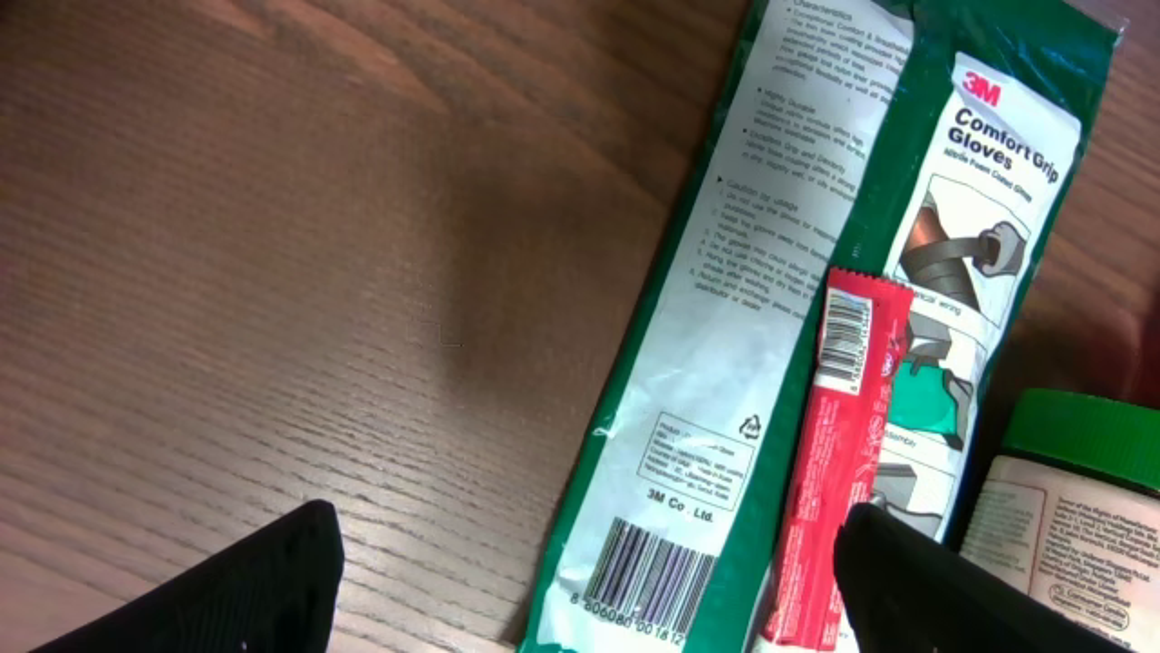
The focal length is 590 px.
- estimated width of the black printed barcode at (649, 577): 0.04 metres
